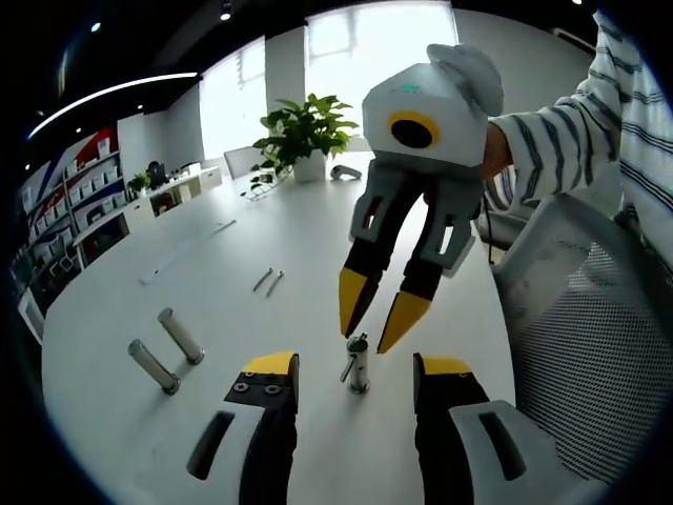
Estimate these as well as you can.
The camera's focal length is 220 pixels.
The spot at pixel column 269, row 78 has a depth from the camera of 6.8 ft.
The estimated distance from the spot at pixel column 245, row 126 to the spot at pixel column 199, row 108 is 4.7 ft.
Of the spot at pixel column 350, row 217 and the spot at pixel column 358, row 145, the lower depth value goes to the spot at pixel column 350, row 217.
The spot at pixel column 267, row 143 and the spot at pixel column 350, row 217 are 1.6 ft apart.
